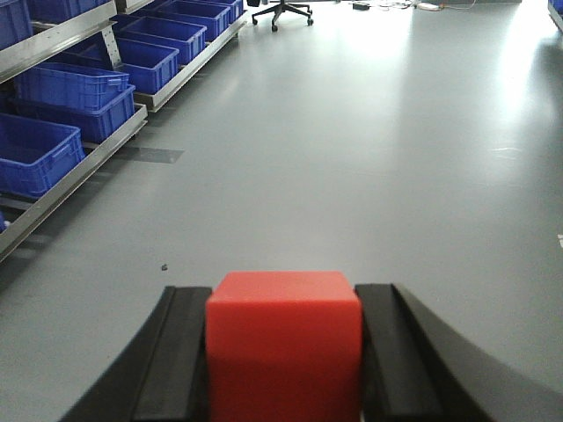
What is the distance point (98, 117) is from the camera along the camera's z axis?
190.0 cm

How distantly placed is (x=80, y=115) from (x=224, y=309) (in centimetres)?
203.8

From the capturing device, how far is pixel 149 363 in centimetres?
8.5

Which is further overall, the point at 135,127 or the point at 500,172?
the point at 135,127

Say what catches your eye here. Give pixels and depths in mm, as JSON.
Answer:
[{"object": "red cube", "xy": [283, 338], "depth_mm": 93}]

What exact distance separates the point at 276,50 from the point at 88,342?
2548 millimetres

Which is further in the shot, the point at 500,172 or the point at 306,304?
the point at 500,172

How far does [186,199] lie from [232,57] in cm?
171.1

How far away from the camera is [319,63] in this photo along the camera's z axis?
9.930 feet

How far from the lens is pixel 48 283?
5.236 ft

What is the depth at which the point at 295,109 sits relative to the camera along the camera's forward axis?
2526mm

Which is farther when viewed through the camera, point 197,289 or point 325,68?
point 325,68

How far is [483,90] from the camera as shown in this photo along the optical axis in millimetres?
2477

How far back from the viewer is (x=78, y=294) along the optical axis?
5.034 ft

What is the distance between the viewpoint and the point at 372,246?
1.598 metres

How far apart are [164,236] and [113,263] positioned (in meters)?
0.213

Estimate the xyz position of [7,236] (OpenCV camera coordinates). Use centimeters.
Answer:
(-97.8, 14.9, 156.5)

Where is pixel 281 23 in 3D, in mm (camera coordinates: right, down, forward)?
(-14, -1494, 3828)
